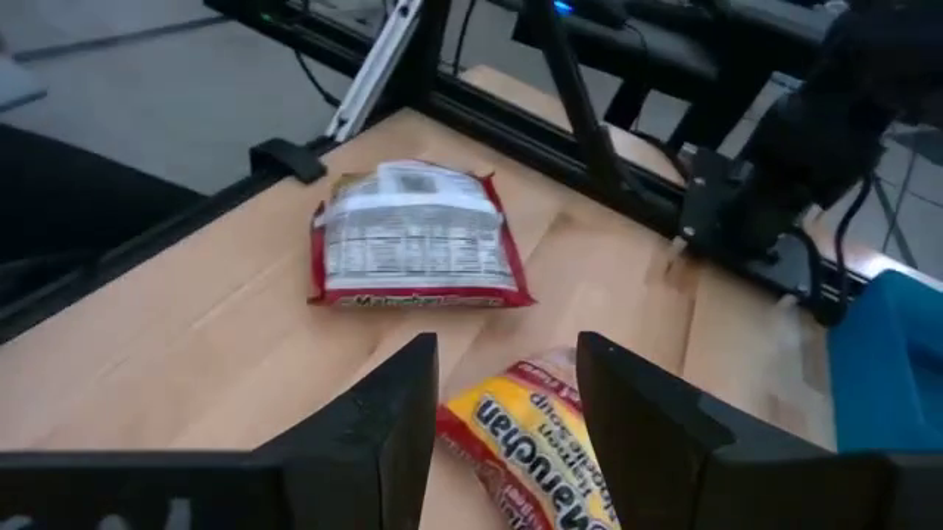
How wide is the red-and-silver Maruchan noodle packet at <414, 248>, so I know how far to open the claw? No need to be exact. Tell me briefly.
Something like 13 cm.

